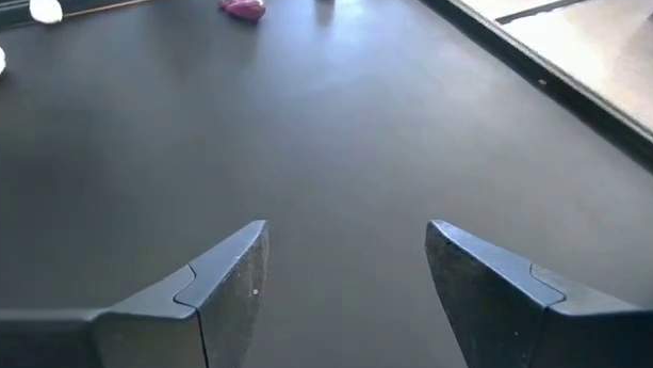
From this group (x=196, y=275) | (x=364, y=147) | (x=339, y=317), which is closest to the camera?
(x=196, y=275)

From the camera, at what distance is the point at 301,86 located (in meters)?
0.411

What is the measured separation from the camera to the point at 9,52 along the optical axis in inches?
16.58

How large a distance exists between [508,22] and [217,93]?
2264 mm

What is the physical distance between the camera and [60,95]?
1.261 ft

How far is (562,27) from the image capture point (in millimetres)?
2098

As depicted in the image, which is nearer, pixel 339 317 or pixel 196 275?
pixel 196 275

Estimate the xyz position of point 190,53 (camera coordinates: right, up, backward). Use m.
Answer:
(-0.175, 0.167, -0.438)

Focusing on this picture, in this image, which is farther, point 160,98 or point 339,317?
point 160,98

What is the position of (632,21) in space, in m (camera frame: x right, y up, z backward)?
(1.925, 1.019, -2.168)

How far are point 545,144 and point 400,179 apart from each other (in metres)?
0.178

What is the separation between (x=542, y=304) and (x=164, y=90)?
42.7 centimetres

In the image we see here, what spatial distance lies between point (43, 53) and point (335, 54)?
36.8 centimetres

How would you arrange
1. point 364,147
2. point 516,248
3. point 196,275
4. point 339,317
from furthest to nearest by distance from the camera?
point 364,147
point 516,248
point 339,317
point 196,275

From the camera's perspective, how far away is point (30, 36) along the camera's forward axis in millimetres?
443

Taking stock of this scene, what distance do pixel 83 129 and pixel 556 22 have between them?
260.6 centimetres

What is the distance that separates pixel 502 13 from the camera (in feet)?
7.022

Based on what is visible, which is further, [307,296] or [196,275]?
[307,296]

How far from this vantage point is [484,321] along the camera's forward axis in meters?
0.077

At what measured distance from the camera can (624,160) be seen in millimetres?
373

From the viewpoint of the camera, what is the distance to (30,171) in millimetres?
324

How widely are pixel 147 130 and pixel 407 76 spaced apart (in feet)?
1.014

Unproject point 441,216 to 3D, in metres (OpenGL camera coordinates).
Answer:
(0.106, -0.029, -0.321)
